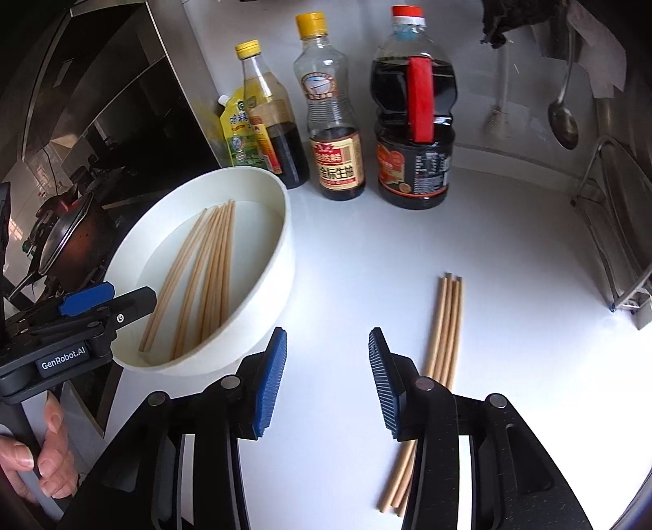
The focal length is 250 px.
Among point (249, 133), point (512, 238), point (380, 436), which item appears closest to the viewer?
point (380, 436)

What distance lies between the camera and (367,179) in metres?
0.370

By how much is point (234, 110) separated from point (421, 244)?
0.402 metres

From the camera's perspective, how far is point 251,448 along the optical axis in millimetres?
190

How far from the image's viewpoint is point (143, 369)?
0.166 metres

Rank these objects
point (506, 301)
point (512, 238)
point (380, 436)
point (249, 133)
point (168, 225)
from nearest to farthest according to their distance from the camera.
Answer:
point (380, 436)
point (506, 301)
point (512, 238)
point (168, 225)
point (249, 133)

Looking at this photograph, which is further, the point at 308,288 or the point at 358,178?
the point at 358,178

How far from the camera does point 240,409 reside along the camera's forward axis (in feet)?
0.222

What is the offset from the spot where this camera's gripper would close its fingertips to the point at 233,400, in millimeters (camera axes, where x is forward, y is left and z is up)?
(-60, 31, -3)

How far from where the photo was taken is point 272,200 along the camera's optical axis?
0.312 m

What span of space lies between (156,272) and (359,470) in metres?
0.363

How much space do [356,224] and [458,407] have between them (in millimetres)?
276

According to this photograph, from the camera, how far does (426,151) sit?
9.37 inches

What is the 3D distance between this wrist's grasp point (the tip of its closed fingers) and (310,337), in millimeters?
121

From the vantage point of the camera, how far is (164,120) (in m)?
0.323

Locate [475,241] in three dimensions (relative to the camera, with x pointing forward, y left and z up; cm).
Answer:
(27.2, -18.4, 4.5)

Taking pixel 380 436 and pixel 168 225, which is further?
pixel 168 225

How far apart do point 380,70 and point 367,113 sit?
0.160m

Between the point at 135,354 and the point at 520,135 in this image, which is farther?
the point at 520,135

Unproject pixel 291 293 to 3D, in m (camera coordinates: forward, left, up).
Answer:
(0.279, 0.040, -0.018)

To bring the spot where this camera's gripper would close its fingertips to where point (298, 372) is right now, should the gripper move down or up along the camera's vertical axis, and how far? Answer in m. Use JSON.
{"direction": "down", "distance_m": 0.054}

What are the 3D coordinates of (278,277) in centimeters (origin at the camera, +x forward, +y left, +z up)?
(21.7, 4.3, 0.0)

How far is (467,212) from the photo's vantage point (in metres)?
0.300

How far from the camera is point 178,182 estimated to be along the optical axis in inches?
18.47

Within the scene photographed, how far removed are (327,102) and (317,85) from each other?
26 millimetres

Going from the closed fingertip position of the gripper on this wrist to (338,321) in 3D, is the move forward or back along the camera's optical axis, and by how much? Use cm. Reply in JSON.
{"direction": "forward", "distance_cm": 12.2}

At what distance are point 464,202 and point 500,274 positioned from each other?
0.413ft
